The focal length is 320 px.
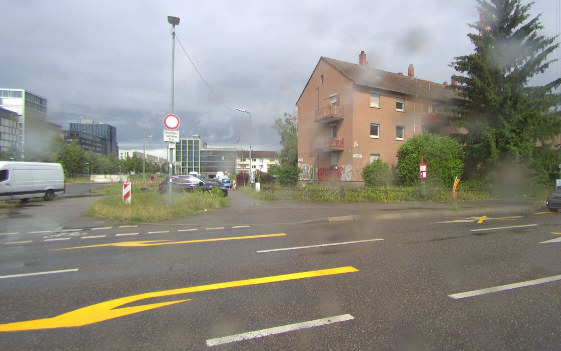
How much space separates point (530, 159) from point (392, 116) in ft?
37.7

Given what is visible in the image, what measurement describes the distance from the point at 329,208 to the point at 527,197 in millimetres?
13111

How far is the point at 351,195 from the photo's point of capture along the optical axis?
17.7 m

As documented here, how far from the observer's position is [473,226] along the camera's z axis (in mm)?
8338

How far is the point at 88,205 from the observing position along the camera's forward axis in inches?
519

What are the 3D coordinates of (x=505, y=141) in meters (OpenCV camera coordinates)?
(17.64, -2.57, 24.27)

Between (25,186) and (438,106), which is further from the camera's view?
(438,106)

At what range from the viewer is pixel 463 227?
821cm

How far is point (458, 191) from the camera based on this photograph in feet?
60.7

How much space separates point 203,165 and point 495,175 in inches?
963

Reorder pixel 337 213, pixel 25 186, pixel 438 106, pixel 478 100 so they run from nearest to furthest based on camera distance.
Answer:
pixel 337 213 → pixel 25 186 → pixel 478 100 → pixel 438 106

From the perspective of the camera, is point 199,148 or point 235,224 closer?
point 235,224

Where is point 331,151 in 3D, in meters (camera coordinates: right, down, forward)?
(4.93, -2.19, 30.41)

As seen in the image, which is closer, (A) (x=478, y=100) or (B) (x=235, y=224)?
(B) (x=235, y=224)

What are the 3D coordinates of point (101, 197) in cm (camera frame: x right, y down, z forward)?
(-848, 100, 1513)

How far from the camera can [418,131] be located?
91.4 feet

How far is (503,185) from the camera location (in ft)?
67.7

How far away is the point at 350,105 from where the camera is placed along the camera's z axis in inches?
1101

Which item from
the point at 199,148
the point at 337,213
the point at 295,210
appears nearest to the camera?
the point at 337,213

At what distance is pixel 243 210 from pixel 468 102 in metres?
26.1

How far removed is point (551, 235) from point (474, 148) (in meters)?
21.5

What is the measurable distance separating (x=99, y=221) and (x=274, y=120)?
5016 cm

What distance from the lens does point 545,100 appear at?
24.6 m
